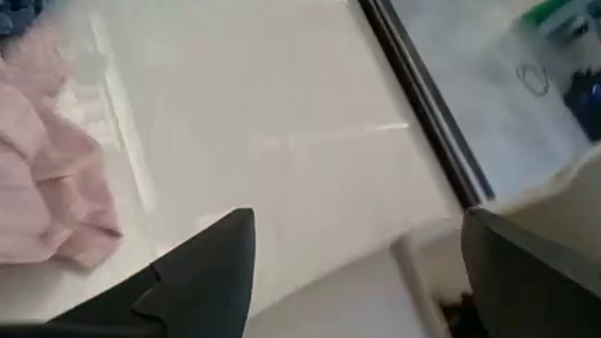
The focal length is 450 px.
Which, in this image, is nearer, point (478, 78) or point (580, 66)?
point (478, 78)

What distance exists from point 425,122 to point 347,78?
114 mm

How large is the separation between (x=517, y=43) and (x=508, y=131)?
859 mm

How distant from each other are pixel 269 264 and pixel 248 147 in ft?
0.366

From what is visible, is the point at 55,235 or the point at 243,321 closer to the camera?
the point at 243,321

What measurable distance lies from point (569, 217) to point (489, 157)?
1877 millimetres

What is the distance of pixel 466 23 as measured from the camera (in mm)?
2648

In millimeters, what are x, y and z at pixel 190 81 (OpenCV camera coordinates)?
(-103, -83, 434)

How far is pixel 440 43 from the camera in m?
2.409

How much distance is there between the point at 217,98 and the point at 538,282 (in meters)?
0.391

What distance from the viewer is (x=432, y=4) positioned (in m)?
2.563

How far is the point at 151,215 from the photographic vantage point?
36.1 centimetres

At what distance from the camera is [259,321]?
0.359 m

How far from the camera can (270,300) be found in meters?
0.375

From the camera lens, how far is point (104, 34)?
41.5 centimetres

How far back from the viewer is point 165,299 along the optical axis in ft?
0.211

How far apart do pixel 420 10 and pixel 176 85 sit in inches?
91.92

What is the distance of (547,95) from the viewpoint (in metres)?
2.684

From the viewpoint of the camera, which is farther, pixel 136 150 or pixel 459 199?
pixel 459 199

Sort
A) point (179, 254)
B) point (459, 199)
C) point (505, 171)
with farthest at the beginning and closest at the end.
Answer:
1. point (505, 171)
2. point (459, 199)
3. point (179, 254)

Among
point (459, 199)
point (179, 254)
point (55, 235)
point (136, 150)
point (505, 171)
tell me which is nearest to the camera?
point (179, 254)

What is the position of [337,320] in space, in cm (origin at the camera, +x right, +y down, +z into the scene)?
(3.1, 12.7, 38.3)

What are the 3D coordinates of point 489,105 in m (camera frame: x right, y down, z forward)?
(0.997, -0.334, 2.346)
